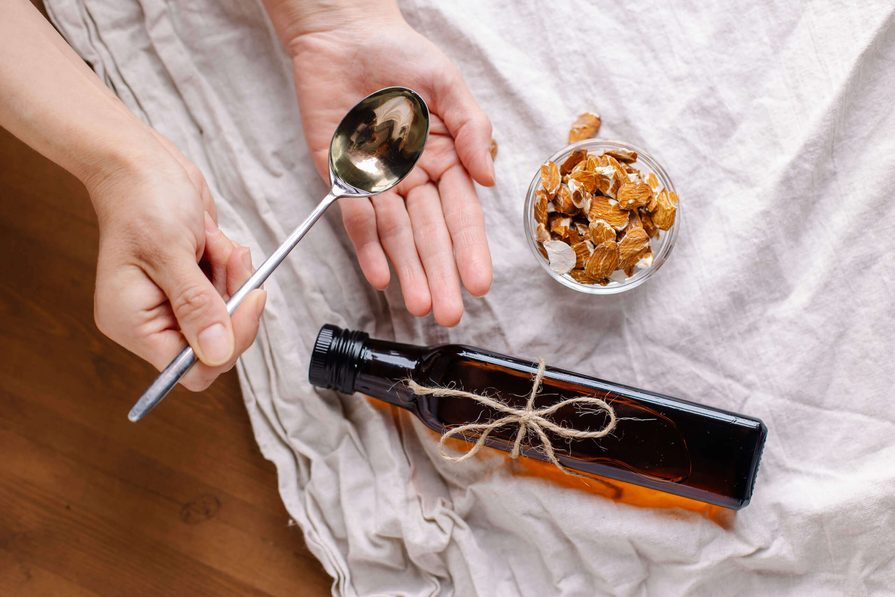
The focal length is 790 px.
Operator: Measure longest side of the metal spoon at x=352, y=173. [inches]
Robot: 8.8 inches
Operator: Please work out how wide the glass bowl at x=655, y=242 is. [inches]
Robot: 3.4 inches
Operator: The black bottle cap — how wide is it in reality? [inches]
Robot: 1.2 inches
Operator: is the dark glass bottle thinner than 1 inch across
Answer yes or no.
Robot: no
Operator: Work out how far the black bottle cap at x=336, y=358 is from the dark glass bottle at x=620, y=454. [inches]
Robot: 6.0 inches
